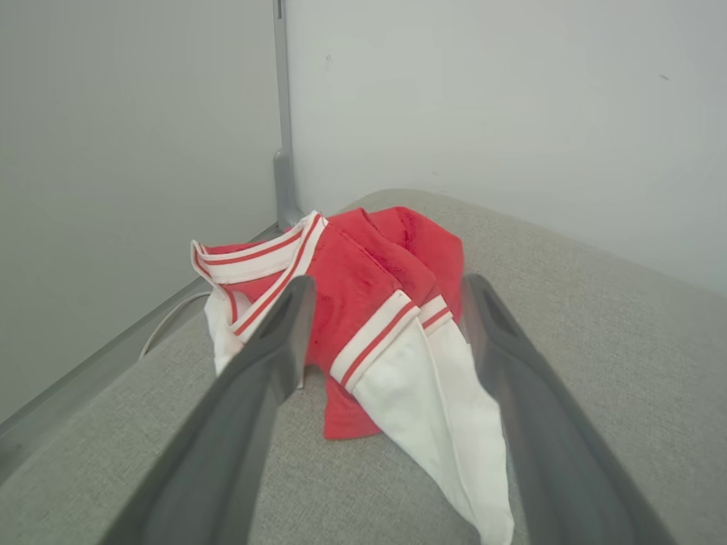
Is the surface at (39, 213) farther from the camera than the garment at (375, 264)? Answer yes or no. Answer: Yes.
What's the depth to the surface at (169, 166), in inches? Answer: 23.3
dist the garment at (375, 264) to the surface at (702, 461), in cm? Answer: 24.0
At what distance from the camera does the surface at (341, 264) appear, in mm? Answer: 242
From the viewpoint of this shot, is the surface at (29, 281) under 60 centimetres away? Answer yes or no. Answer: Yes.
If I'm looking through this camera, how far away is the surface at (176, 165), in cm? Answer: 60.2
